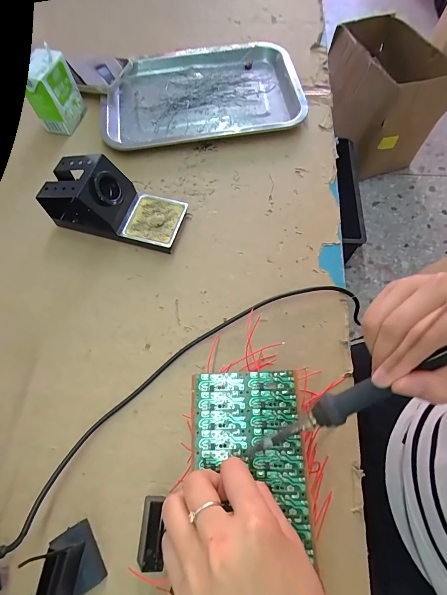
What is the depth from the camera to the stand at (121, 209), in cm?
39.4
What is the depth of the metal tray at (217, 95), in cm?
50.7
